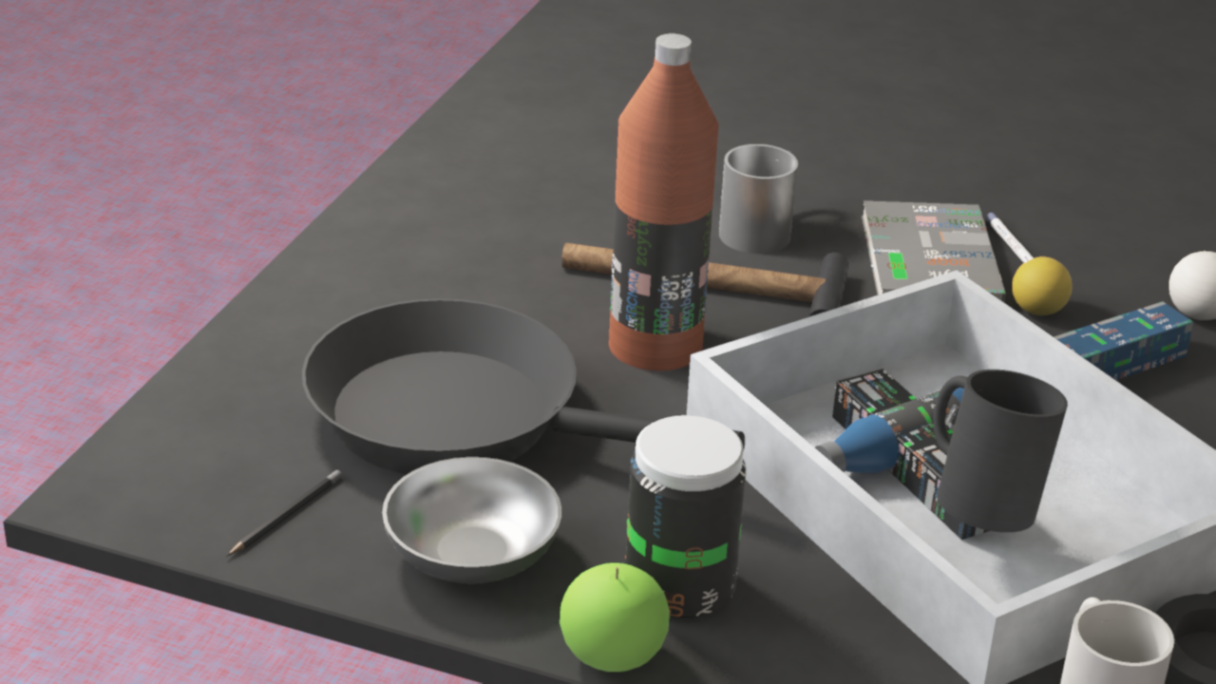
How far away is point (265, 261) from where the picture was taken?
3.58 metres

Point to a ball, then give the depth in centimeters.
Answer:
[1042,286], 196.8 centimeters

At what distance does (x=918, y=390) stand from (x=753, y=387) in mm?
161

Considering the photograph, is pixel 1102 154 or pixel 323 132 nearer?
pixel 1102 154

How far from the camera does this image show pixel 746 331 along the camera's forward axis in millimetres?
1961

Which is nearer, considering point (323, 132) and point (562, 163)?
point (562, 163)

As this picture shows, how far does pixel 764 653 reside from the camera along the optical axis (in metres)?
1.57

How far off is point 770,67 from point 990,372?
89.2 centimetres

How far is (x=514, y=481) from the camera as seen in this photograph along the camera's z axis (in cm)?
169.6

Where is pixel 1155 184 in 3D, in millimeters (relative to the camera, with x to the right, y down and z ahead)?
(597, -171, 2243)

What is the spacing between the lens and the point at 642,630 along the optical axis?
4.954ft

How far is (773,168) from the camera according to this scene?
2107 millimetres

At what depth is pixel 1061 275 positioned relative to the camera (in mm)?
1973

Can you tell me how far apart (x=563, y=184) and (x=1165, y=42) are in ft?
2.80

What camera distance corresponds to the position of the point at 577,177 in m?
2.21

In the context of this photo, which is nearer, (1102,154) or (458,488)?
(458,488)

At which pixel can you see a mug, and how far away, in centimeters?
(1119, 642), 149.6 centimeters

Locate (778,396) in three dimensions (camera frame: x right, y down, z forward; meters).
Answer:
(0.154, 0.049, 1.857)

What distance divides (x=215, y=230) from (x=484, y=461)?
2.08 m
